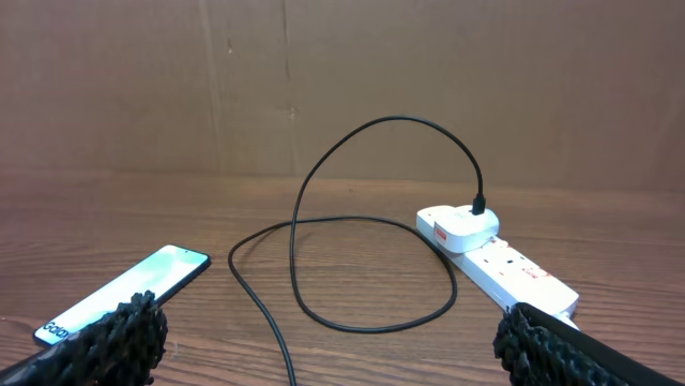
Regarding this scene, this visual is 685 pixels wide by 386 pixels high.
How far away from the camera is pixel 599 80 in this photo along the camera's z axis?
521 millimetres

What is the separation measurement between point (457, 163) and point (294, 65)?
0.324 meters

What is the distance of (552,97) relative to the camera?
540 millimetres

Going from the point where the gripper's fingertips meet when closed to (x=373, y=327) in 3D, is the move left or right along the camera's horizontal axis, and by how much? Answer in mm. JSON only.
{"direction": "right", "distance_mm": 32}

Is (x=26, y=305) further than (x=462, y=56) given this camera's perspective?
No

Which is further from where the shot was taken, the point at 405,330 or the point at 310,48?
the point at 310,48

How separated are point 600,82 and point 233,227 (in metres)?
0.588

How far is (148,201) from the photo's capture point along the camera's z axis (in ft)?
1.884

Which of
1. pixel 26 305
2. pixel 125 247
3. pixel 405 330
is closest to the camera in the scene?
pixel 405 330

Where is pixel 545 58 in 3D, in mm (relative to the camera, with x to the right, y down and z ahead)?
(311, -201, 519)

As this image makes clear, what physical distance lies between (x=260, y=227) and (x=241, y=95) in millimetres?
257

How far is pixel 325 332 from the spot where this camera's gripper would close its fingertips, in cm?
24.6

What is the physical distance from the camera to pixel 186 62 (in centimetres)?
59.9

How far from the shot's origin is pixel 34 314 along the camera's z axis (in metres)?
0.348

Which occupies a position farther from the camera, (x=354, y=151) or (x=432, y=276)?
(x=354, y=151)

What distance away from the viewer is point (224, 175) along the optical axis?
670mm

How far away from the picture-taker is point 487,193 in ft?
1.885

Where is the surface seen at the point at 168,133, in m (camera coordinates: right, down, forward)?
(-0.325, -0.111, 0.659)

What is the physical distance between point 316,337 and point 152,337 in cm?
24.9

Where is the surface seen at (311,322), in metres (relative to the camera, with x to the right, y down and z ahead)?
(-0.026, 0.125, 0.332)

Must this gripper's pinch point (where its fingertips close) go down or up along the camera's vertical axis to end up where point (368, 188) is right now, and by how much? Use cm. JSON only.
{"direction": "up", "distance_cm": 4.1}

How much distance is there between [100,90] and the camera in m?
0.643

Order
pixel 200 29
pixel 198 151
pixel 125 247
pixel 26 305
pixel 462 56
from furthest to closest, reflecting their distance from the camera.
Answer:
pixel 198 151 → pixel 200 29 → pixel 462 56 → pixel 125 247 → pixel 26 305

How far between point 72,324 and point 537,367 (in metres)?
0.395

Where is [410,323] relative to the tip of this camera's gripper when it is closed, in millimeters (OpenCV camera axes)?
(67, 88, 230)

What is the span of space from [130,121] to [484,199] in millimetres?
641

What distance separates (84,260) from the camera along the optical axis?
0.429m
